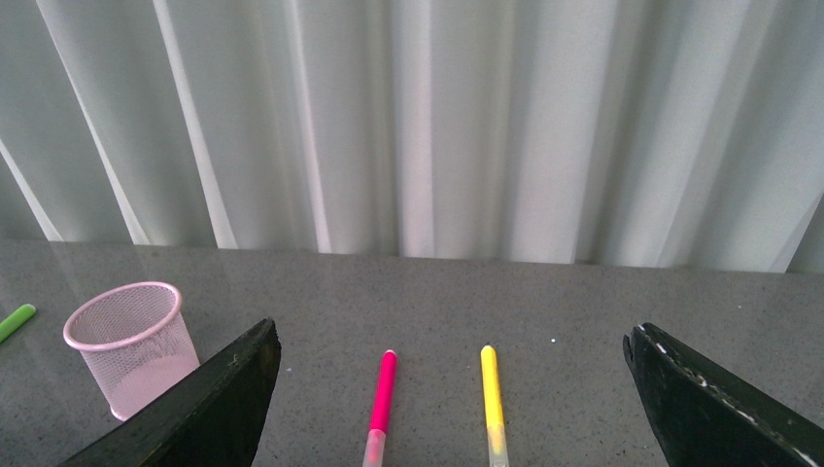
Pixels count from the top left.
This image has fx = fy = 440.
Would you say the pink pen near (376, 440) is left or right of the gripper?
left

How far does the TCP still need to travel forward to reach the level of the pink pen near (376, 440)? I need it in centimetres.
12.7

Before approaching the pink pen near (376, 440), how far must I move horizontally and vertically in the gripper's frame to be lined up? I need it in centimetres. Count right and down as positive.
(-3.7, 27.1)

